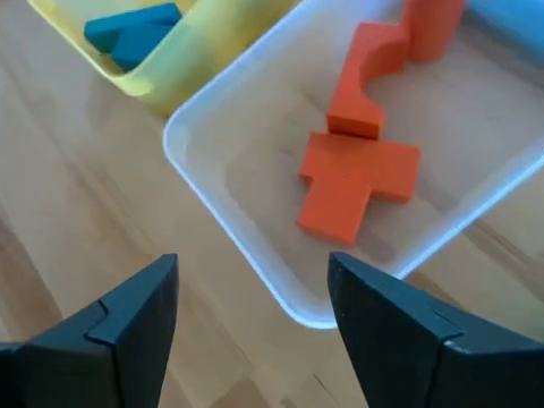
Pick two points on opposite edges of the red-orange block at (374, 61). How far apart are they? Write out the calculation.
True span ≈ 6.7 cm
Edge pixels: (350, 134), (388, 23)
Span in pixels = √((388 − 350)² + (134 − 23)²) = 117 px
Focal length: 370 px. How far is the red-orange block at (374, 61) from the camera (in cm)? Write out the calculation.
Depth = focal length × true span ÷ span in pixels = 370 × 6.7 ÷ 117 = 21.2 cm
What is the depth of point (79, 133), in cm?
29.3
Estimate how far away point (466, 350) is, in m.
0.055
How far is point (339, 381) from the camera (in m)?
0.202
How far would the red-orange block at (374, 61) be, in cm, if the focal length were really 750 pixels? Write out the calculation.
Depth = focal length × true span ÷ span in pixels = 750 × 6.7 ÷ 117 = 42.9 cm
